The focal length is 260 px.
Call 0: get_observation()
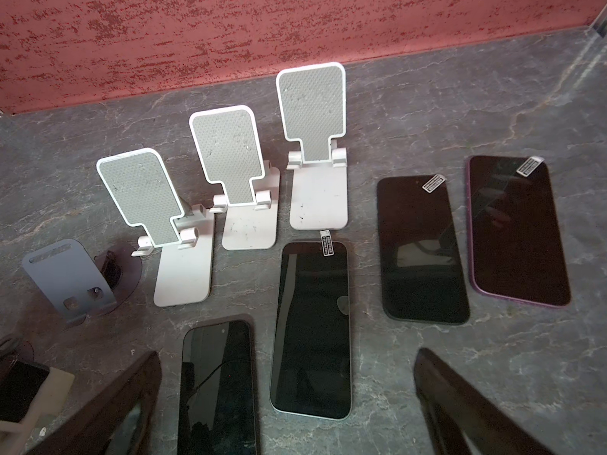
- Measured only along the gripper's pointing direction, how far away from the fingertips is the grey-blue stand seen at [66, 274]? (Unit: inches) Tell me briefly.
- Looks like 5.9 in.
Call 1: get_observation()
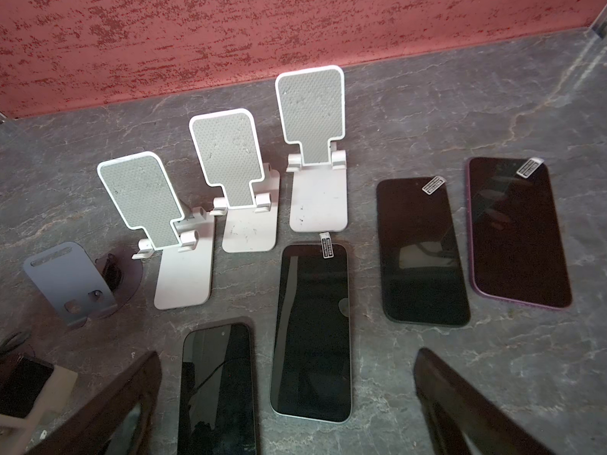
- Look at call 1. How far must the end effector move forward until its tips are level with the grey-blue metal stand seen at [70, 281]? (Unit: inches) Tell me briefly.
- 5.9 in or so.
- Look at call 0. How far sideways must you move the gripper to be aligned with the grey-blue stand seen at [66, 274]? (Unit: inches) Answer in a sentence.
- I'd say 8.5 in left.
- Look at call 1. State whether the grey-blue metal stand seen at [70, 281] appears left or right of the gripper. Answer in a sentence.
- That's left.
